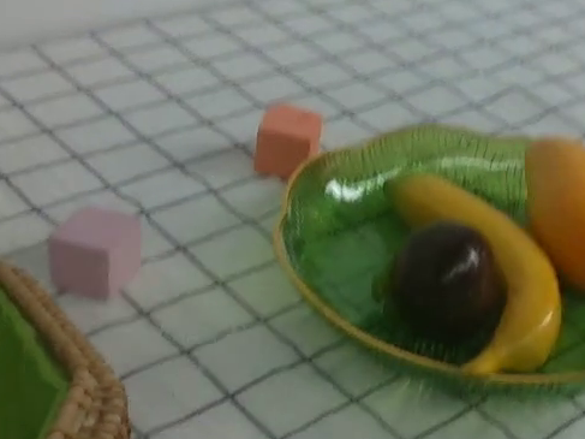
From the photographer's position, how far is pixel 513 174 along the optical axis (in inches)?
27.42

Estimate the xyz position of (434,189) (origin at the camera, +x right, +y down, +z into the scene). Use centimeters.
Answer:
(8.7, -1.9, 66.7)

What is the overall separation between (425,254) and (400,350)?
58mm

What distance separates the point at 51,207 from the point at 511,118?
1.183ft

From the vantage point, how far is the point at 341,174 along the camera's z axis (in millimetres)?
697

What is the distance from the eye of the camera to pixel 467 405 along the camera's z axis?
0.566 metres

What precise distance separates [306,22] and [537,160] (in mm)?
373

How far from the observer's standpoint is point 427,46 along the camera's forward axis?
0.957 metres

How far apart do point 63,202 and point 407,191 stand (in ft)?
0.705

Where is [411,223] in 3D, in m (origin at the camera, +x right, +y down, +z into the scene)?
(0.074, 0.002, 0.674)

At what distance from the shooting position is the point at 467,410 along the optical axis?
564 millimetres

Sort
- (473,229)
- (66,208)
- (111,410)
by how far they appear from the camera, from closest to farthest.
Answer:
(111,410)
(473,229)
(66,208)

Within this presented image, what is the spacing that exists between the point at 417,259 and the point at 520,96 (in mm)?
362

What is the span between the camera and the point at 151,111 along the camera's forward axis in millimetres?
816

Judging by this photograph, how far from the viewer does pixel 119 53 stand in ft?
2.934

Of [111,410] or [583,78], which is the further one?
[583,78]

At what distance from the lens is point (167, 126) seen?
0.801m

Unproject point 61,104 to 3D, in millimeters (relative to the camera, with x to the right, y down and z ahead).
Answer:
(-164, -83, 818)

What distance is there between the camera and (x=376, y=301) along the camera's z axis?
624mm

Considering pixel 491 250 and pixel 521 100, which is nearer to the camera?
pixel 491 250

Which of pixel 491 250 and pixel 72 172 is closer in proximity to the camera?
pixel 491 250

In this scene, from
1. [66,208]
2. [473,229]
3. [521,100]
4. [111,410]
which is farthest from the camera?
[521,100]

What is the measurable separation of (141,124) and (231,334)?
0.246 m
